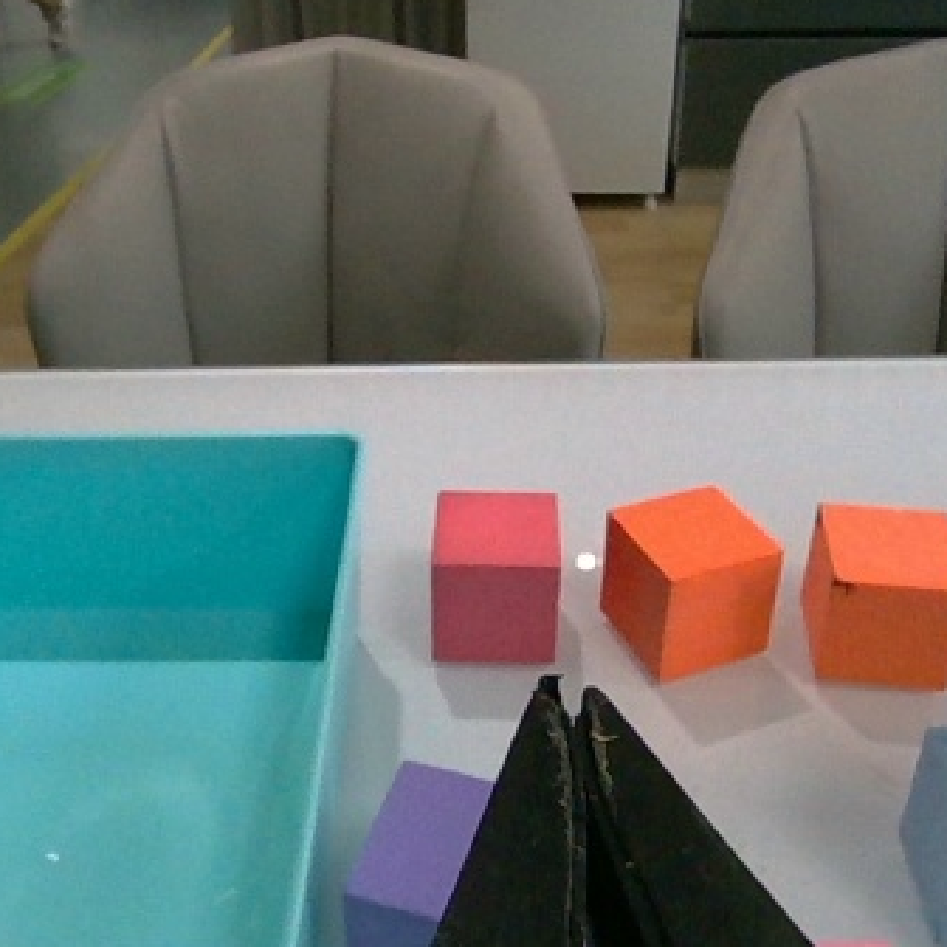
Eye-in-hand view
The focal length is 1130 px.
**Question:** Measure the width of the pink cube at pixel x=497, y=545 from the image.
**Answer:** I'd say 5.7 cm.

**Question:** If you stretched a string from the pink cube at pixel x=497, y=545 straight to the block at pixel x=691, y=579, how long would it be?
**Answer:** Roughly 8.7 cm in a straight line.

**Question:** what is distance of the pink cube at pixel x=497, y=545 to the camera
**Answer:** About 51.1 cm.

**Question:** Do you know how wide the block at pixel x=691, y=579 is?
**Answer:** Looks like 9.0 cm.

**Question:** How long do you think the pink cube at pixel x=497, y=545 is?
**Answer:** Roughly 8.0 cm.

